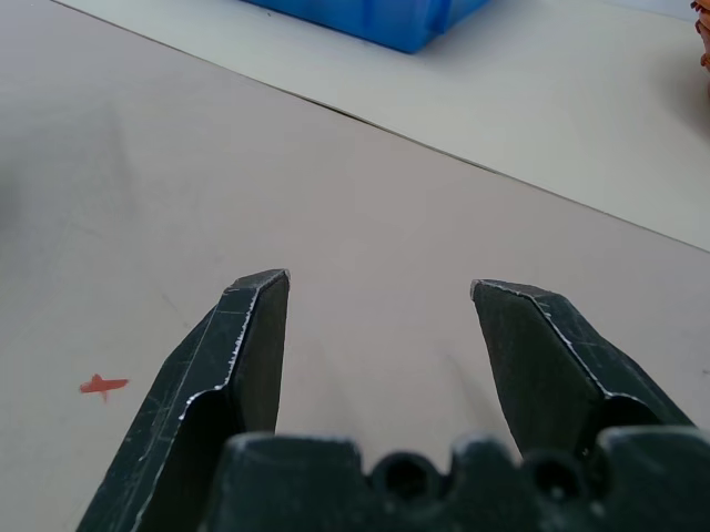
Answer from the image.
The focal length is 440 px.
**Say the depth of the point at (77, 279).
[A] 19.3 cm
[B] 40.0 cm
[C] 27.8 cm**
A

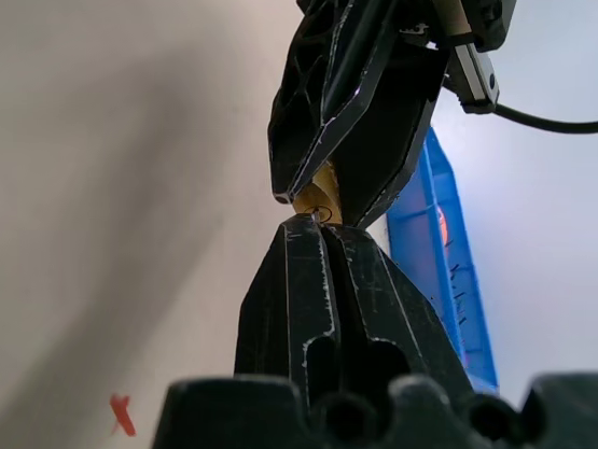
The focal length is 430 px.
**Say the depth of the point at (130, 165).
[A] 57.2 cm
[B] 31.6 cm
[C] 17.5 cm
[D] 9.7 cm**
C

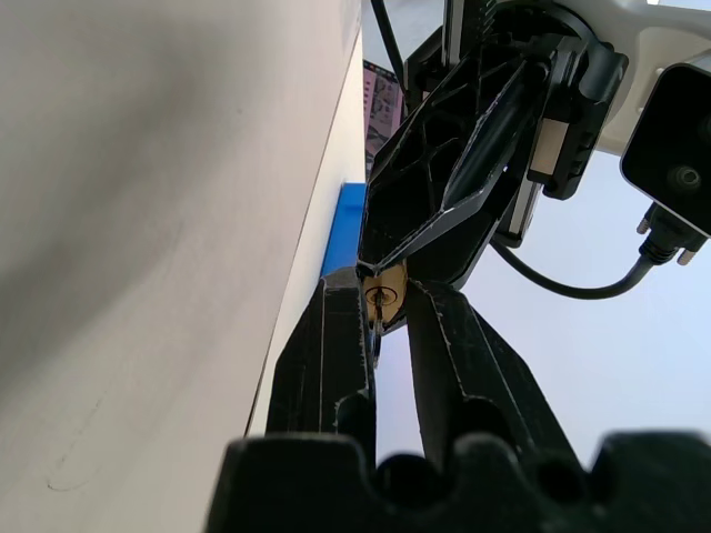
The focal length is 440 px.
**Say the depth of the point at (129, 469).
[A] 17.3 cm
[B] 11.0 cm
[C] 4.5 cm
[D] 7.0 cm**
A

